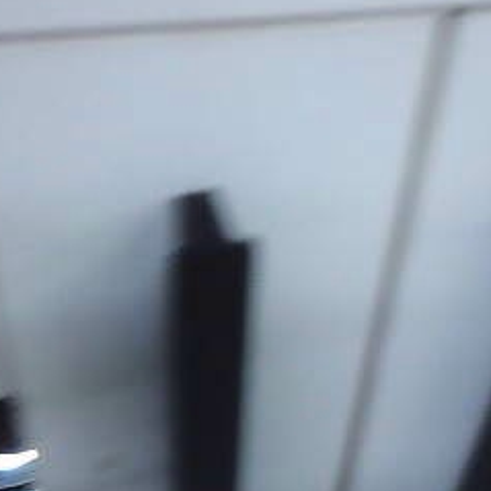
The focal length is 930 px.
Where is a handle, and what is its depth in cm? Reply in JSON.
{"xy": [210, 266], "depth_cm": 12.8}
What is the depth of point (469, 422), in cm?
20.5
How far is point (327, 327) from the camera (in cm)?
16.8
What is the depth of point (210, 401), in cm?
14.9
